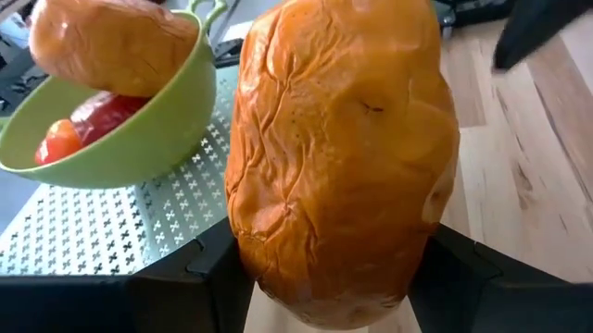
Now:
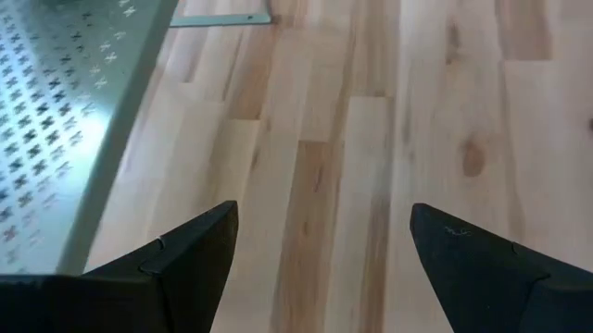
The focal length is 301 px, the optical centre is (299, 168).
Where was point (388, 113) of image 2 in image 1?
hidden
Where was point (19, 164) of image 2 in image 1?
out of view
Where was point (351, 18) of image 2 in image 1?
hidden
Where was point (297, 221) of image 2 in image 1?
out of view
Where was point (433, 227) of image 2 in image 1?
on the gripper
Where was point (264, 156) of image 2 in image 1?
hidden
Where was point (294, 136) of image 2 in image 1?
hidden
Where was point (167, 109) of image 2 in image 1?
hidden
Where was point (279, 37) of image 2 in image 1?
hidden
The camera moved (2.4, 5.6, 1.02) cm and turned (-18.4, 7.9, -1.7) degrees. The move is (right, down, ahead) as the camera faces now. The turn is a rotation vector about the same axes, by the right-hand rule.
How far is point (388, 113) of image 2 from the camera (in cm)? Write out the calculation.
Same point in image 1: hidden, so can't triangulate
Depth by eye ≈ 28.1 cm
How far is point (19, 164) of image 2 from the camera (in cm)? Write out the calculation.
Same point in image 1: out of view, so can't triangulate
Depth by eye ≈ 14.7 cm
